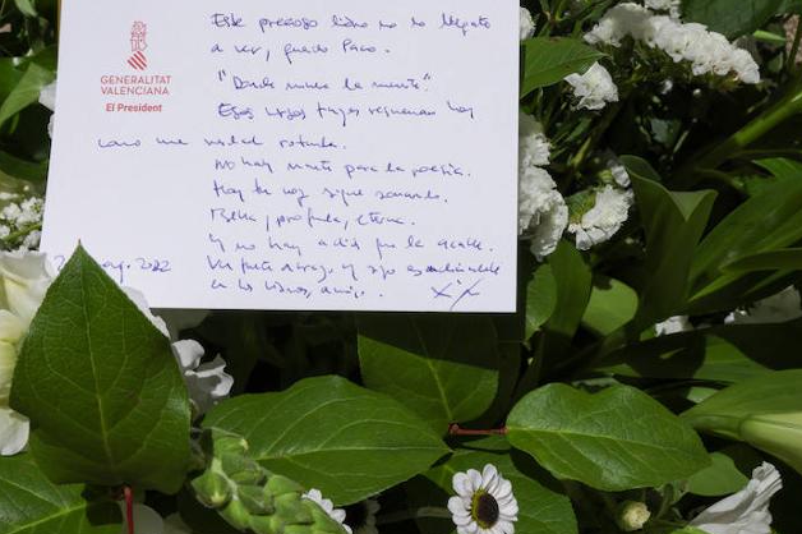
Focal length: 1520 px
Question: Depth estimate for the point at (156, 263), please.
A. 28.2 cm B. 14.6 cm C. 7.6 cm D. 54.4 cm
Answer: D

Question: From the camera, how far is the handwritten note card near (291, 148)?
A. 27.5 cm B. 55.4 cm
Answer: B

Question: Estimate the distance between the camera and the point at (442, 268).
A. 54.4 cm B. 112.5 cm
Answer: A

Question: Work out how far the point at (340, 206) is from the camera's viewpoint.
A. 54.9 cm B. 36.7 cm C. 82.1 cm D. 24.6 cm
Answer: A

